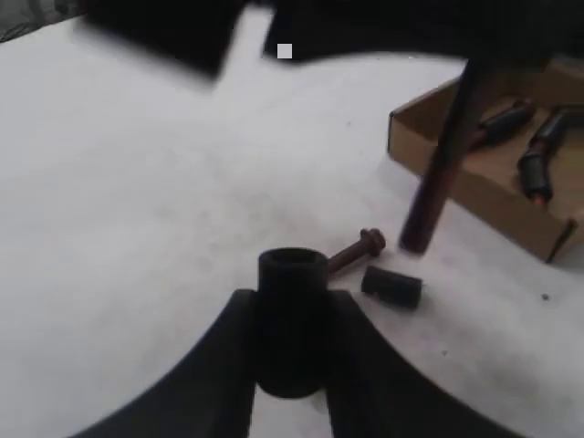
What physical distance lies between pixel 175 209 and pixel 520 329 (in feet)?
0.83

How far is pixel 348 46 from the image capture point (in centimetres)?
11.2

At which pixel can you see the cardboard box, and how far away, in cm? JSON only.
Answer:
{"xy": [493, 203], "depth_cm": 30.0}

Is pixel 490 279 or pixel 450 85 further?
pixel 450 85

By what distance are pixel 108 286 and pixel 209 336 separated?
0.24 meters

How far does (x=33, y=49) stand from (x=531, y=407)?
685mm

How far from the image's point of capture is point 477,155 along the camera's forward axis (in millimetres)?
372

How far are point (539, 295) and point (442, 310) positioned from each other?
0.06m

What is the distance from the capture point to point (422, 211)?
155 millimetres

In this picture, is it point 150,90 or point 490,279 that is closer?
point 490,279

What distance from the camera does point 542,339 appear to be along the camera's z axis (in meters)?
0.26

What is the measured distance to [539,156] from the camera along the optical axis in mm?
342

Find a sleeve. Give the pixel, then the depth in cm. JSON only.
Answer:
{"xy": [292, 268], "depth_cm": 10.7}

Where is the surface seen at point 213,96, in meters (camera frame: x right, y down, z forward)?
(-0.084, -0.110, 0.483)

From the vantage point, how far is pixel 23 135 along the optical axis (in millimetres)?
459

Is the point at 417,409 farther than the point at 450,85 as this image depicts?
No

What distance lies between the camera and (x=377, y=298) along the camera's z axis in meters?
0.28

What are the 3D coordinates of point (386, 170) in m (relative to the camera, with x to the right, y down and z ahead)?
(0.078, -0.024, 0.369)

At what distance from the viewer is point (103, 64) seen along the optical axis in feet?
1.85
